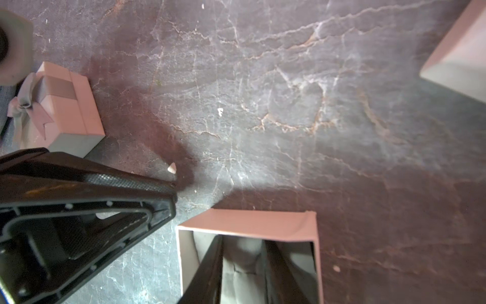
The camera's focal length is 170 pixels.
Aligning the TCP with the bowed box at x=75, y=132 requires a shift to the left.
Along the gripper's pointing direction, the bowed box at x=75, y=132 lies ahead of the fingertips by 7.7 centimeters.
